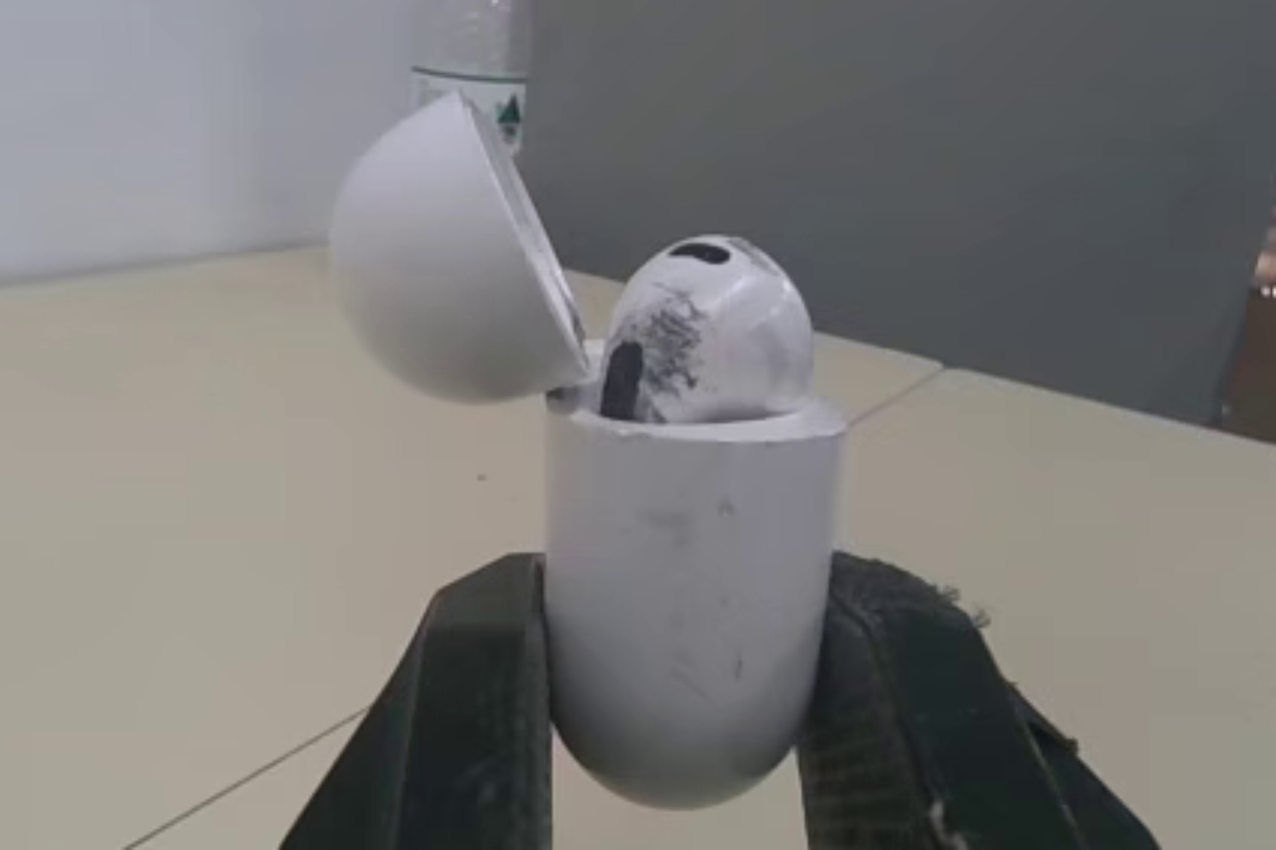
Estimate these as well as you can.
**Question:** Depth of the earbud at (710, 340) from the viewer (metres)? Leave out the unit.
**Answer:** 0.08

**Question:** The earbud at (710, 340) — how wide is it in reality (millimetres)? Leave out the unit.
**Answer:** 13

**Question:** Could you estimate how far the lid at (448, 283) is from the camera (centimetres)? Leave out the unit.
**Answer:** 7

